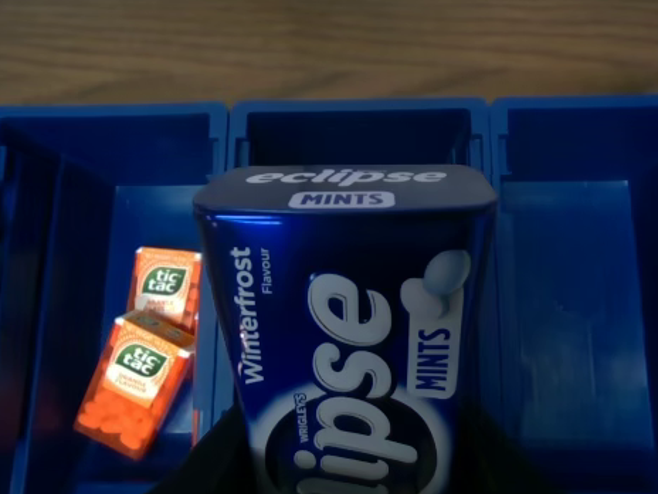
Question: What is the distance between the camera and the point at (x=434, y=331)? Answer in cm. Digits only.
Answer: 6.0

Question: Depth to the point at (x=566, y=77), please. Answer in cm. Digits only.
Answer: 25.4

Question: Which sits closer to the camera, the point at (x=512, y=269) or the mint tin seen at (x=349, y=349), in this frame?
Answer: mint tin seen at (x=349, y=349)

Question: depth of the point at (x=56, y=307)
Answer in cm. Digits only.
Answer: 21.5

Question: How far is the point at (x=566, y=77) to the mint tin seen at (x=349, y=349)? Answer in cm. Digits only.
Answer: 25.8

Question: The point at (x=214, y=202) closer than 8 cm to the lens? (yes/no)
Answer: Yes

